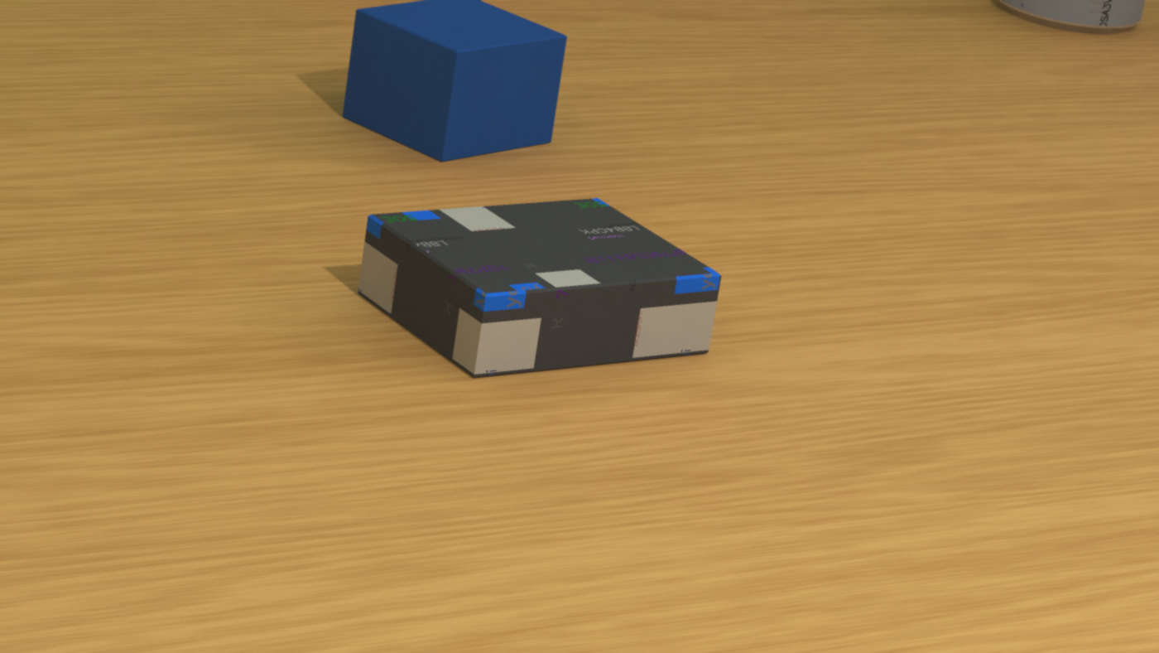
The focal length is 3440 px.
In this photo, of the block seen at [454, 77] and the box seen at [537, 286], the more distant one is the block.
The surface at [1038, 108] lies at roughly 137.4 cm from the camera.
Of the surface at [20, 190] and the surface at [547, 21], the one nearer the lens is the surface at [20, 190].
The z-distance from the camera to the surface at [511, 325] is 101.1 cm.
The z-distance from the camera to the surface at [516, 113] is 121.7 cm.
